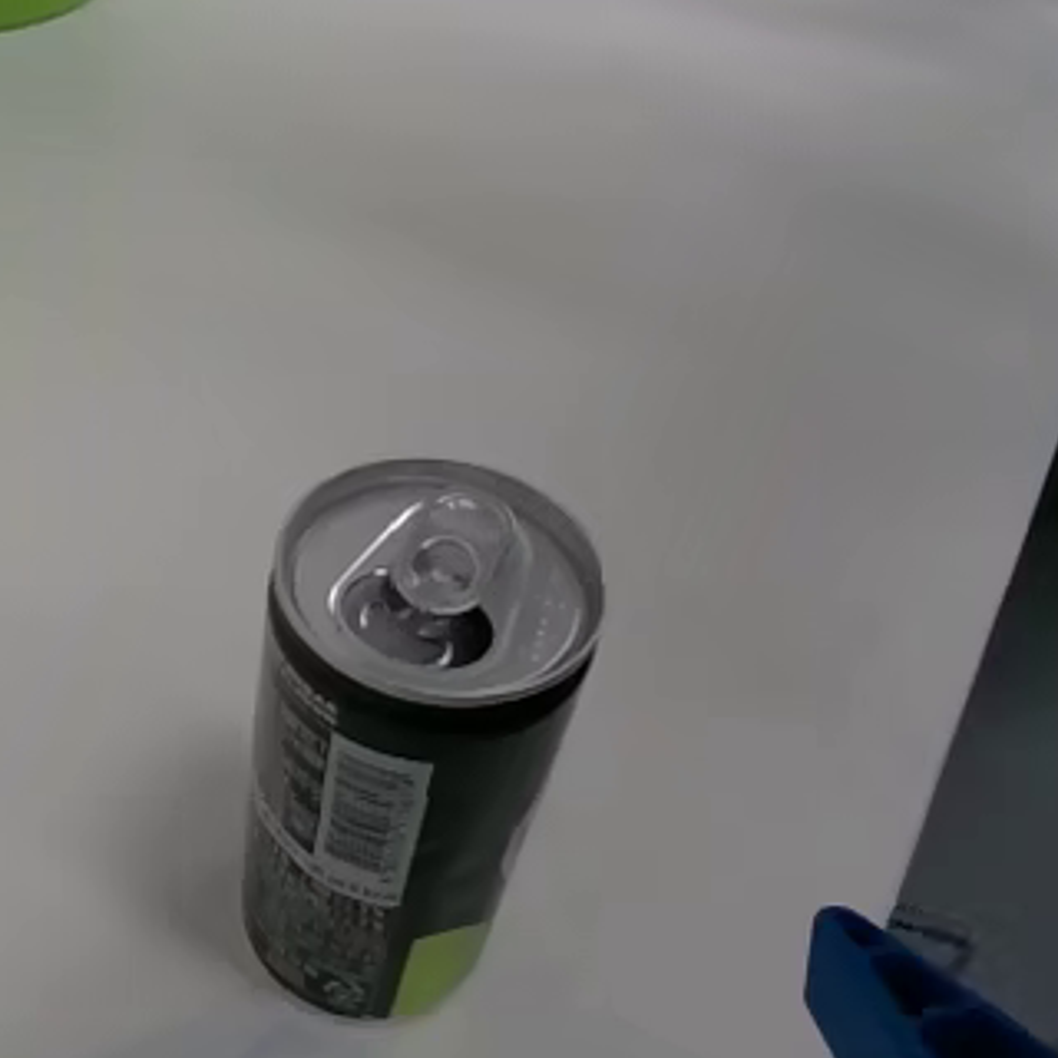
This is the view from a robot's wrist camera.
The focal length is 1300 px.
I'm curious how wide the can is.
=> 5.0 cm.
Camera distance of the can?
=> 19.1 cm.
